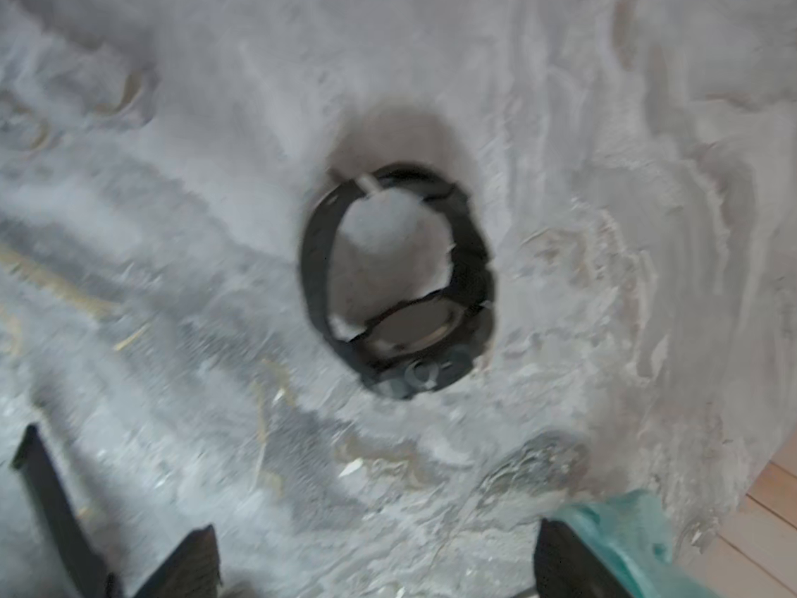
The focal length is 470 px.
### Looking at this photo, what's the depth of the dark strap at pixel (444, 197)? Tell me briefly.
17.1 centimeters.

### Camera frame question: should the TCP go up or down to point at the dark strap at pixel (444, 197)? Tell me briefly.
Up, in the camera frame.

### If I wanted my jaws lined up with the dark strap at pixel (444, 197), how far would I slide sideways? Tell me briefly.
2.4 centimeters to the right or so.

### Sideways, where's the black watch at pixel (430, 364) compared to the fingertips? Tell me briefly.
1.8 centimeters to the right, more or less.

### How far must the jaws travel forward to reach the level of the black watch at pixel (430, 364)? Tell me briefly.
The black watch at pixel (430, 364) is 6.8 centimeters ahead.

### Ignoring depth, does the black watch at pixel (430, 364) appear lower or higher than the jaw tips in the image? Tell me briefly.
In the image, the black watch at pixel (430, 364) appears higher than the jaw tips.

